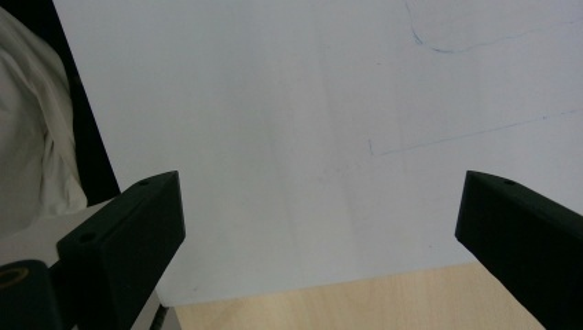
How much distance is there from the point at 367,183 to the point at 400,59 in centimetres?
13.8

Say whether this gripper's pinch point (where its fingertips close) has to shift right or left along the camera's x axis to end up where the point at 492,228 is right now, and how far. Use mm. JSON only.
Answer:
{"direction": "right", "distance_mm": 47}

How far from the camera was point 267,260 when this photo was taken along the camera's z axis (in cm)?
36.8

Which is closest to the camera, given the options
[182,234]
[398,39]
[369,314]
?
[182,234]

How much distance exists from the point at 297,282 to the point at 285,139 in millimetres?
179

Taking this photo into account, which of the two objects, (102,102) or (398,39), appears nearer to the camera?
(398,39)

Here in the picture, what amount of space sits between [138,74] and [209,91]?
84 millimetres

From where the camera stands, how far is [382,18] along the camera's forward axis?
306 mm

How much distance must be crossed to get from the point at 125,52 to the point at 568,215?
1.267ft

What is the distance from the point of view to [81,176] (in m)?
0.574

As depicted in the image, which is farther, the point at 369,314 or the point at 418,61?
the point at 369,314

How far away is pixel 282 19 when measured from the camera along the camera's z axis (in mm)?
313

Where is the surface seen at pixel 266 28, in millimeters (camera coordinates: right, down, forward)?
(-26, -145, 316)

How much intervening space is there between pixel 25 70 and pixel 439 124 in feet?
2.297

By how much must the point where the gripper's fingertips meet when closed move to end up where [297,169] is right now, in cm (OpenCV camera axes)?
(-0.1, -0.1, 23.1)

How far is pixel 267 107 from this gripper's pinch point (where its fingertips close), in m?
0.233

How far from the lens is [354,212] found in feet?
1.144

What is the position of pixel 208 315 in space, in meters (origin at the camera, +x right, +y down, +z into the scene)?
(-0.119, 0.217, 0.427)

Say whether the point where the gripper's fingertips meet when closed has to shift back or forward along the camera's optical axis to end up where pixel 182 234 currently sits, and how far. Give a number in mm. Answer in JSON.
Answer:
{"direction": "back", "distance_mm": 20}

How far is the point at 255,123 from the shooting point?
337mm

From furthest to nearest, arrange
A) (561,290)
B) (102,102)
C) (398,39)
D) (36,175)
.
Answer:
1. (36,175)
2. (102,102)
3. (398,39)
4. (561,290)

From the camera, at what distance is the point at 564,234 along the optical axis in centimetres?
6.3

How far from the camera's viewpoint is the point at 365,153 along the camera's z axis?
335mm

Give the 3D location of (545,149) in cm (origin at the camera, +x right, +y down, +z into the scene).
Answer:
(27.5, -1.7, 32.0)

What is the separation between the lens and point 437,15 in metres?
0.302
